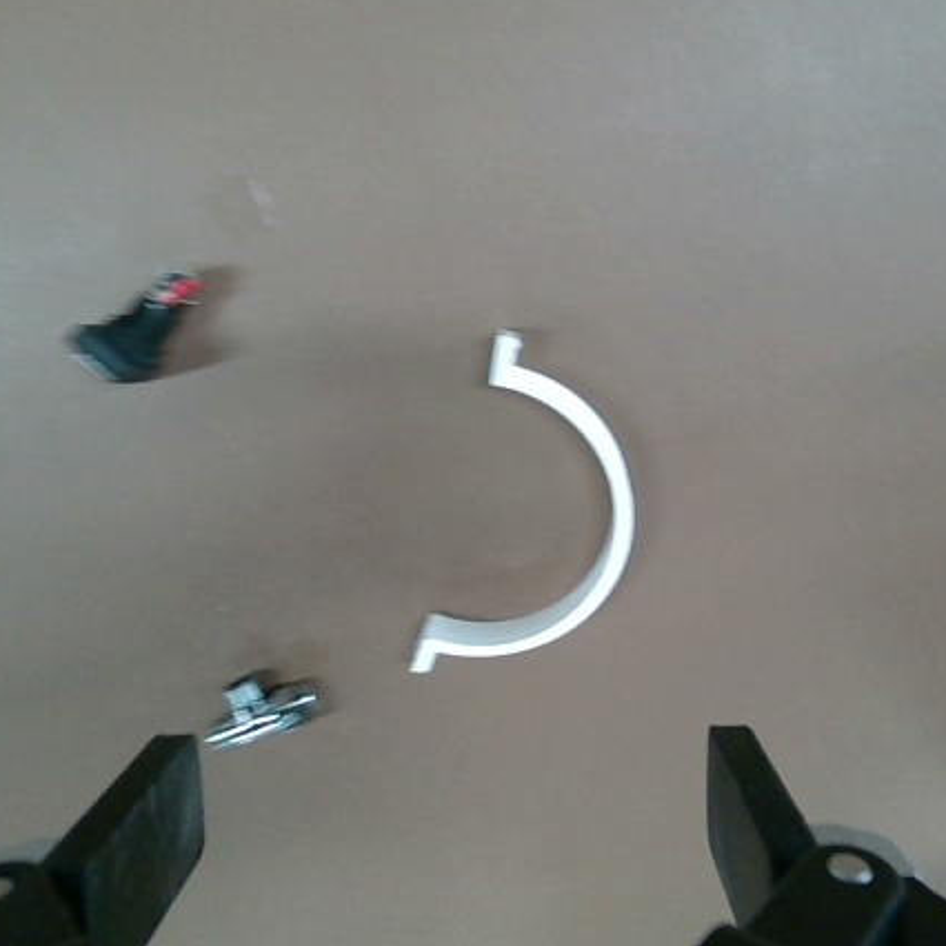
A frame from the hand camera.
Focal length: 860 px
### Point to a small black-and-red switch.
(138, 336)

